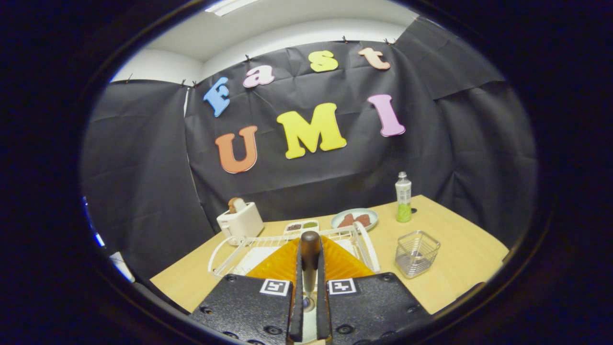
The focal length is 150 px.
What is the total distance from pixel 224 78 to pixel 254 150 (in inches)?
29.15

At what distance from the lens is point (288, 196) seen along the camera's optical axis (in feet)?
2.953

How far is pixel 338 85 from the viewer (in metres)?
0.793

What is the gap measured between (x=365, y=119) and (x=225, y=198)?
104.6 centimetres

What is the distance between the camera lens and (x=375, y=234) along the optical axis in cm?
48.0

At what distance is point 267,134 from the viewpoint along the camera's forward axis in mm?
864

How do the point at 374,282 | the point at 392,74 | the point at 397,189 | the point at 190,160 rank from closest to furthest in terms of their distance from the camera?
the point at 374,282 → the point at 397,189 → the point at 392,74 → the point at 190,160

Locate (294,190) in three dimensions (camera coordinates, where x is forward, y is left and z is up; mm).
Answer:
(893, 97, -99)

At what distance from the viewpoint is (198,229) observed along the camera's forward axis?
81.9cm

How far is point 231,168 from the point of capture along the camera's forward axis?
0.898 meters

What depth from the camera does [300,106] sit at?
0.829 metres

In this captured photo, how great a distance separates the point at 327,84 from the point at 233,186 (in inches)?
37.64

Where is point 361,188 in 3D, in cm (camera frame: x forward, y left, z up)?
(84.9, -28.8, -7.9)

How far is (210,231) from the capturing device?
0.912 meters

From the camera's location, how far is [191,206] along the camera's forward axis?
0.825 m

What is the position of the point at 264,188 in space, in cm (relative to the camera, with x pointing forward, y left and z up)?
(90.6, 28.1, -8.7)

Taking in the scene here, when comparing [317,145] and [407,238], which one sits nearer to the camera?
[407,238]

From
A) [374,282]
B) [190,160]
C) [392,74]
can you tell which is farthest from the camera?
[190,160]

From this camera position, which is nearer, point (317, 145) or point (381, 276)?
point (381, 276)

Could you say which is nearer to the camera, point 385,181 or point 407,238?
point 407,238

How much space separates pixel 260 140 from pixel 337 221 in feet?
2.204

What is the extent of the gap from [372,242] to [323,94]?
908 mm

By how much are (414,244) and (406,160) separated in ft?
2.045
